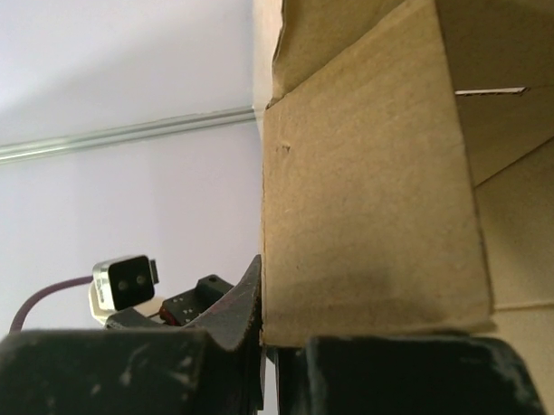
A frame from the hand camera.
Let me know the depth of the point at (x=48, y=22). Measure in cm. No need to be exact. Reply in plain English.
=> The point at (x=48, y=22) appears at a camera distance of 55 cm.
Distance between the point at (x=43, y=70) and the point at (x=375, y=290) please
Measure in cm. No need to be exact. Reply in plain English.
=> The actual distance between the point at (x=43, y=70) and the point at (x=375, y=290) is close to 76 cm.
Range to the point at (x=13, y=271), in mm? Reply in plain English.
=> Seen from the camera, the point at (x=13, y=271) lies at a depth of 767 mm.
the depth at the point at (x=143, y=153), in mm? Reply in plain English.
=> From the lens, the point at (x=143, y=153) is about 867 mm away.
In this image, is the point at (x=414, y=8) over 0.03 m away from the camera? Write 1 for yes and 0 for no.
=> 1
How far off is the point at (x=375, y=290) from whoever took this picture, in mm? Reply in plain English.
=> The estimated depth of the point at (x=375, y=290) from the camera is 62 mm.
